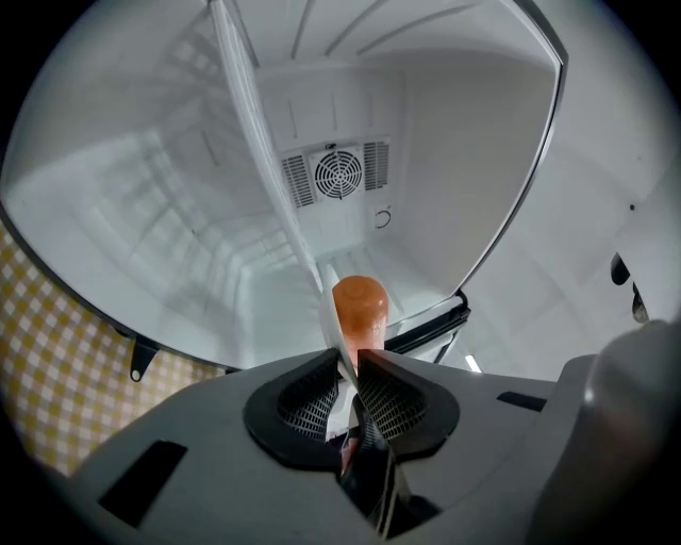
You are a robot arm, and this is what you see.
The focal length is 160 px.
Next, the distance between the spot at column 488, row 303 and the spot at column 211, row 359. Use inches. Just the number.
140.0
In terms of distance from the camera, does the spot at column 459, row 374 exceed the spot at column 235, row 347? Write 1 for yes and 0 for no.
0
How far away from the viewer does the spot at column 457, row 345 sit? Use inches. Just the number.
129.7
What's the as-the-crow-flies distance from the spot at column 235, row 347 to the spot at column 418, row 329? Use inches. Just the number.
12.7
